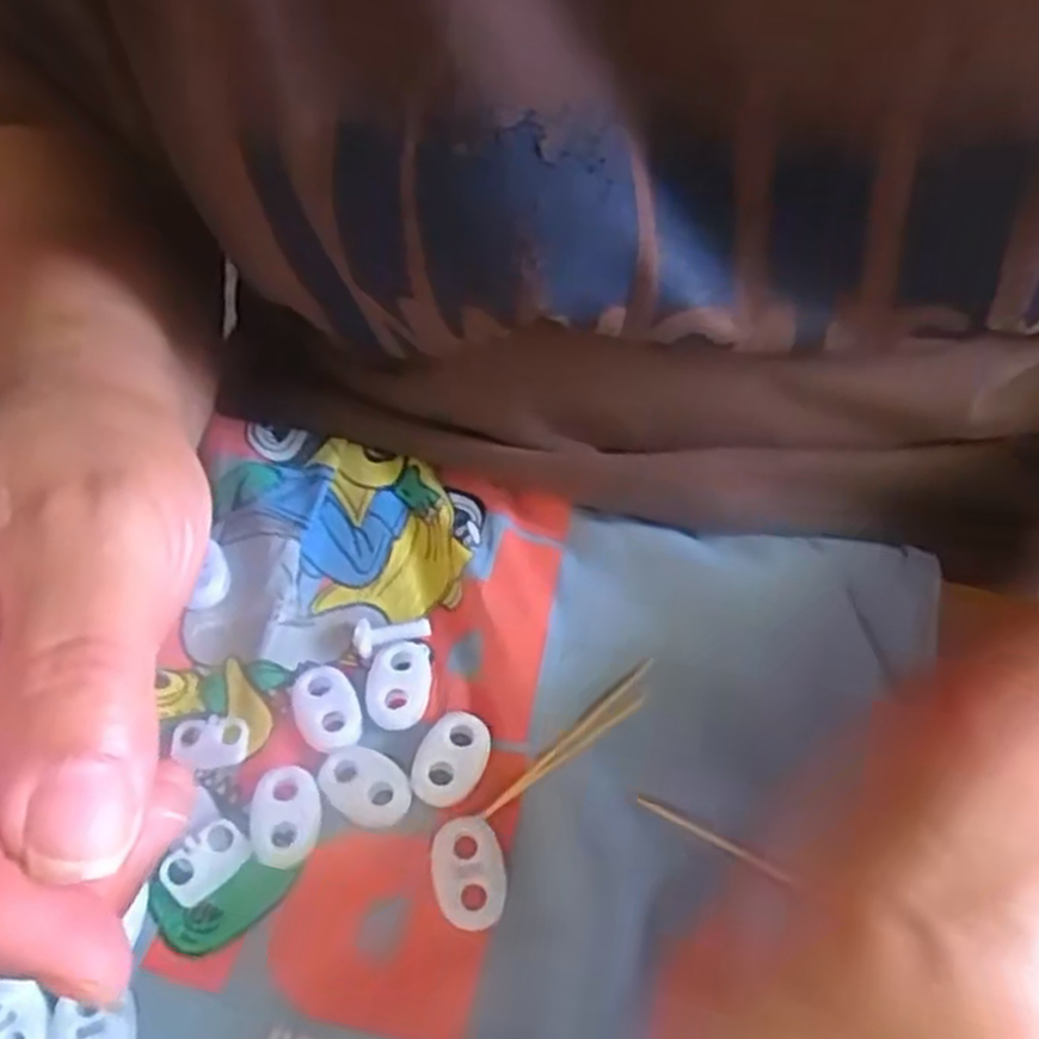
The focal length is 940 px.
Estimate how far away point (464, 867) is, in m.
0.196
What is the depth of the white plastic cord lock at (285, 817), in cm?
20.8
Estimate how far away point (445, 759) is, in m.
0.213
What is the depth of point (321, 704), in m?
0.221
